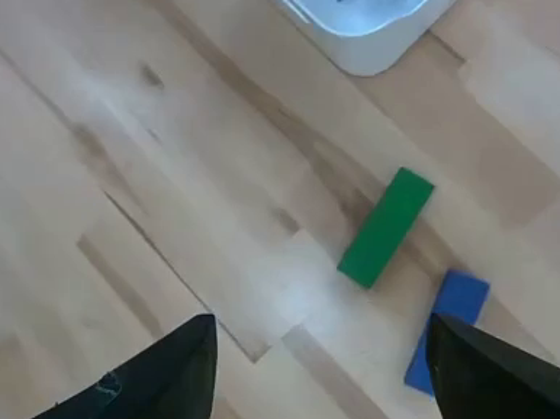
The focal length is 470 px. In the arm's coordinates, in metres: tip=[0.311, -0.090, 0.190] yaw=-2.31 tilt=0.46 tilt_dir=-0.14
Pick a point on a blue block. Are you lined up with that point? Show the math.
Blue block: at (462, 295)
Spot straight below the gripper: (388, 292)
Offset right in the image ≈ 0.042 m
Offset up in the image ≈ -0.001 m
Image right, in the arm's axes = (cos(yaw), sin(yaw)) = (cos(-2.31), sin(-2.31)) = (-0.674, -0.739)
Image up, in the arm's axes = (-sin(yaw), cos(yaw)) = (0.739, -0.674)
Move = offset right × image right + offset up × image up = 0.042 × (-0.674, -0.739) + (-0.001) × (0.739, -0.674) = (-0.029, -0.030) m
Goal = tip + move = (0.311, -0.090) + (-0.029, -0.030) = (0.282, -0.120) m
Distance to move = √((-0.029)² + (-0.030)²) = 0.042 m
Lined up (within 0.02 m)? 0.042 ≥ 0.02, so no
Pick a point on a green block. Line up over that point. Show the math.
Green block: at (372, 248)
Spot straight below the gripper: (388, 292)
Offset right in the image ≈ -0.009 m
Offset up in the image ≈ 0.027 m
Image right, in the arm's axes = (cos(yaw), sin(yaw)) = (cos(-2.31), sin(-2.31)) = (-0.674, -0.739)
Image up, in the arm's axes = (-sin(yaw), cos(yaw)) = (0.739, -0.674)
Move = offset right × image right + offset up × image up = -0.009 × (-0.674, -0.739) + 0.027 × (0.739, -0.674) = (0.026, -0.012) m
Goal = tip + move = (0.311, -0.090) + (0.026, -0.012) = (0.337, -0.102) m
Distance to move = √(0.026² + (-0.012)²) = 0.029 m
Already lined up (within 0.02 m)? 0.029 ≥ 0.02, so no
